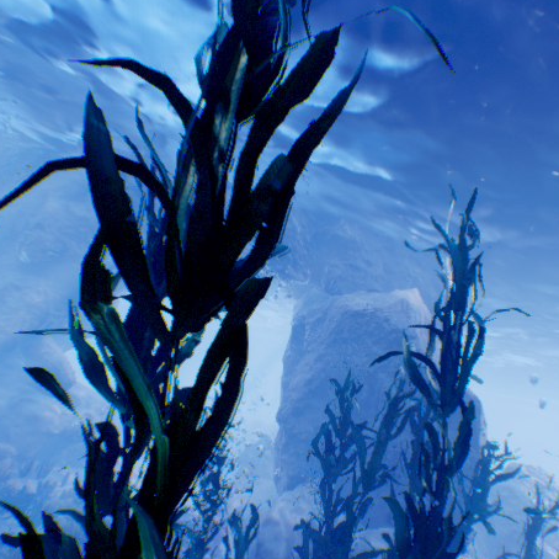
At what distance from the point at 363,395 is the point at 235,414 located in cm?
2339

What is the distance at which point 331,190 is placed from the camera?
44.2 ft

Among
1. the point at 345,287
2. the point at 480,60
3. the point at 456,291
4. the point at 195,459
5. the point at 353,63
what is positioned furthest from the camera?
the point at 345,287

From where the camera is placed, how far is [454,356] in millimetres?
4026

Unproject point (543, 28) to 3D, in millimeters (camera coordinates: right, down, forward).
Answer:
(4330, -4039, 6451)

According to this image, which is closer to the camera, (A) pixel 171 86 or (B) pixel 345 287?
(A) pixel 171 86

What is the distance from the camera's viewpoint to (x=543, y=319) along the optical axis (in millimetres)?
18862

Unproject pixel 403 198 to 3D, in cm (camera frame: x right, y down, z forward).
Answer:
(401, -251, 1255)

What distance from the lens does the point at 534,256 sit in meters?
13.3

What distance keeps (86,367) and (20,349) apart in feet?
64.5

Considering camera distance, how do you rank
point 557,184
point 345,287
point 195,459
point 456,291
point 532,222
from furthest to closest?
point 345,287 > point 532,222 > point 557,184 > point 456,291 > point 195,459

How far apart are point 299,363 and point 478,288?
9.63 metres

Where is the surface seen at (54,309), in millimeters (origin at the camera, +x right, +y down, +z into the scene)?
(-9926, 1492, 18728)

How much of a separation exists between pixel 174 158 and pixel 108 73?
3.69 m

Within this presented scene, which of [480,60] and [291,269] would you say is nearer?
[480,60]

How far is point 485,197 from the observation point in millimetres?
11071

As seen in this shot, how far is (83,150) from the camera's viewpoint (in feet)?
53.1

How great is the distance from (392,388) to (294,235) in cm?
679

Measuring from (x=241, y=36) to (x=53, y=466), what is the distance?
19183 mm

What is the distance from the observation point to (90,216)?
57.2ft

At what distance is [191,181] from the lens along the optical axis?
201cm

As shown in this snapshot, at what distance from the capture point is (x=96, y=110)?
166 cm
